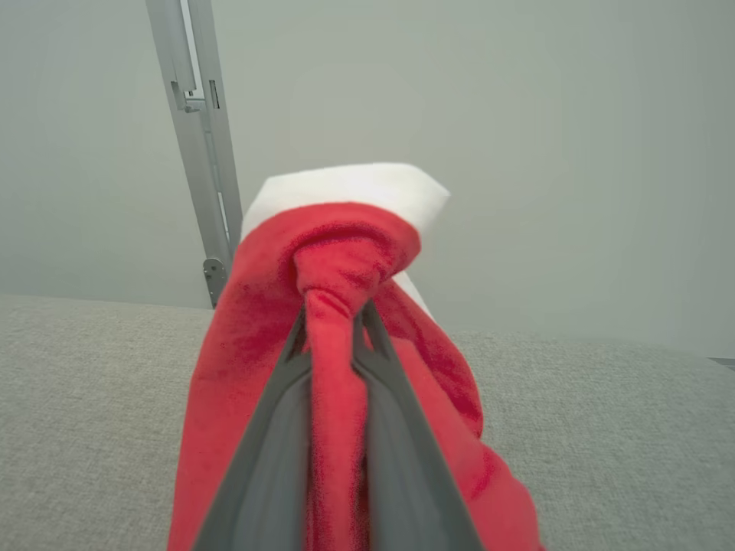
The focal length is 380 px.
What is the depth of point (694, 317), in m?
0.610
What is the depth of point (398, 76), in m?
0.470
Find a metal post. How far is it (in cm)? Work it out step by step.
Pixel: (201, 145)
Opposite edges: (180, 153), (231, 142)
Span in the image = √((231 − 180)² + (153 − 142)²) = 52 px
True span ≈ 7.8 cm
Depth = focal length × true span ÷ span in the image = 380 × 7.8 ÷ 52 = 57.0 cm
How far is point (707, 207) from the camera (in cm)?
50.9
